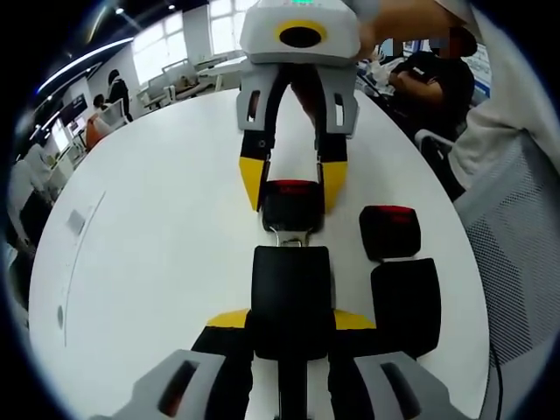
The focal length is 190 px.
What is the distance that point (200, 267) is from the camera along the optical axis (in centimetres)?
14.3

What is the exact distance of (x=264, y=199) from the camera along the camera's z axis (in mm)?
159

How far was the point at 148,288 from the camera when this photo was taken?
12.8cm

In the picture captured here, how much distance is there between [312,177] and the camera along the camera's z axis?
0.203 metres

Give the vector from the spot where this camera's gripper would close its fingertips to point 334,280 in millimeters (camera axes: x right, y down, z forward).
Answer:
(32, -14, 22)

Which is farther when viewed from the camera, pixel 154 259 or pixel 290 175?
pixel 290 175

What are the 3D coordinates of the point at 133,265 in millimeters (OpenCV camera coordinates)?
(-163, 44, 140)

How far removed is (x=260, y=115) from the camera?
0.131 metres

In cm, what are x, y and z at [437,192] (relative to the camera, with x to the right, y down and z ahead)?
(20.5, -4.4, 19.5)

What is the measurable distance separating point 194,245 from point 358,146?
0.247 meters

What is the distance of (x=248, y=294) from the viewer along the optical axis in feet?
0.432

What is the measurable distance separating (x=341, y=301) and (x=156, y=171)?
0.979 ft

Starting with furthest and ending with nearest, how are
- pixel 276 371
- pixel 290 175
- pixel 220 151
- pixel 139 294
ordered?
pixel 220 151
pixel 290 175
pixel 139 294
pixel 276 371

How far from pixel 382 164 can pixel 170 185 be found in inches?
11.22

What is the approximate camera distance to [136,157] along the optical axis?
0.261 meters

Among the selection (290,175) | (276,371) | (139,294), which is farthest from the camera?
(290,175)

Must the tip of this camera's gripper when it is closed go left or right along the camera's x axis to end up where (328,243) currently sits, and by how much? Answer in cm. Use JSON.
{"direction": "right", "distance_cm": 3.0}

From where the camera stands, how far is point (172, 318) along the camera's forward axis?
116mm

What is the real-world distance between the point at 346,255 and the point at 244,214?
3.96 inches

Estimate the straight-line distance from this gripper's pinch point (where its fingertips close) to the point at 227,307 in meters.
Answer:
0.051

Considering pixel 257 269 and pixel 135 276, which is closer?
pixel 257 269

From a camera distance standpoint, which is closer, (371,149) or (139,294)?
(139,294)

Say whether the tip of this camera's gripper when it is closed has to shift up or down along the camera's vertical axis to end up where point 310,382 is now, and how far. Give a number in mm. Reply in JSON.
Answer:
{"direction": "down", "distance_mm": 52}

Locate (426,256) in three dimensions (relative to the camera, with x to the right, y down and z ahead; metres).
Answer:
(0.135, 0.033, 0.145)

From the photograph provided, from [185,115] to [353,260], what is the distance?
19.34 inches

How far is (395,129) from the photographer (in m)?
0.293

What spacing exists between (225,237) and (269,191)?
0.057 meters
